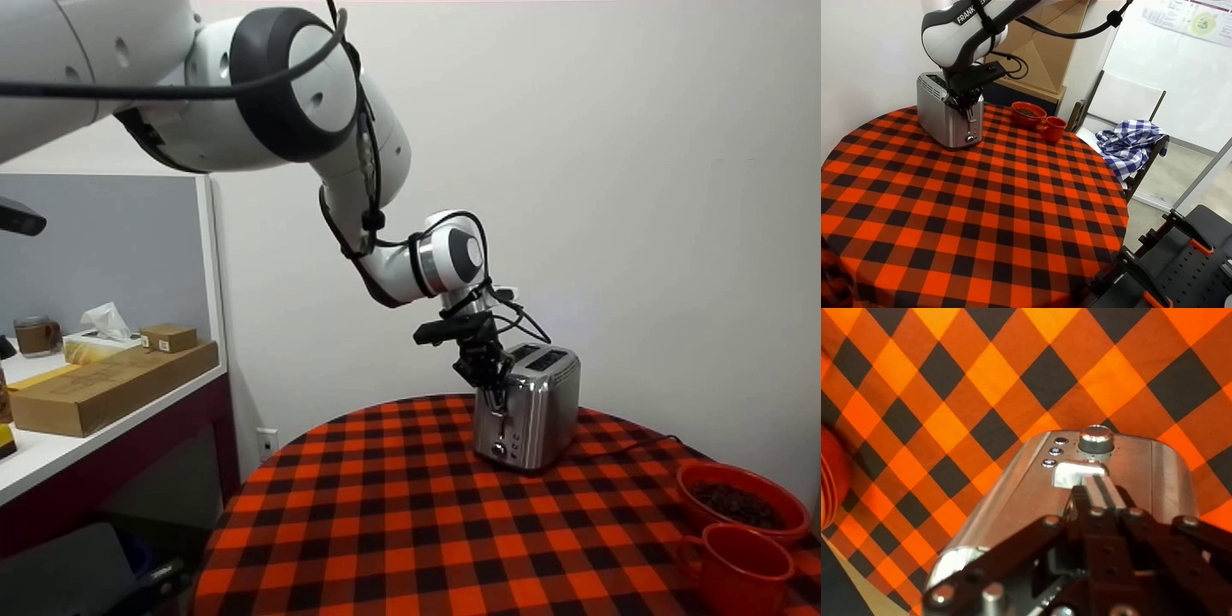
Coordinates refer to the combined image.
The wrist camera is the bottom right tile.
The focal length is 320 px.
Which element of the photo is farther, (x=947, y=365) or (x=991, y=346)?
(x=947, y=365)

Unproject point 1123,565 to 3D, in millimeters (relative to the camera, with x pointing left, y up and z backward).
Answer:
(-28, -30, -91)

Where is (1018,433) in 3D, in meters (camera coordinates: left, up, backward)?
(0.007, 0.028, -0.311)

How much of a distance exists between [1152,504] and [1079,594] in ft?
0.34

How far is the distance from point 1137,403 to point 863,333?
28.2 centimetres

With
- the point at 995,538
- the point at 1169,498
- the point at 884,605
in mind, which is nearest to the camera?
the point at 995,538

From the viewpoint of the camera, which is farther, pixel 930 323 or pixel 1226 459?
pixel 930 323

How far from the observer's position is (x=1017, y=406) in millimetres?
301

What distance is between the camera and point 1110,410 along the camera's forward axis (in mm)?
270

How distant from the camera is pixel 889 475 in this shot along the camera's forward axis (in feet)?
1.30

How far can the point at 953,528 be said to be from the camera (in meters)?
0.39

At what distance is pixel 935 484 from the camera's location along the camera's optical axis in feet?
1.24

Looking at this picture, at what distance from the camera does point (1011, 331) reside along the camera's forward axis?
0.909 ft

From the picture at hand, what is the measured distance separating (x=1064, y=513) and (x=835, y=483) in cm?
29.4

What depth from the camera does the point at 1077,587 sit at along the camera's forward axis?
0.302 feet

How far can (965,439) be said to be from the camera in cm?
33.7

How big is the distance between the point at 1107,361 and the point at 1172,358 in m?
0.05
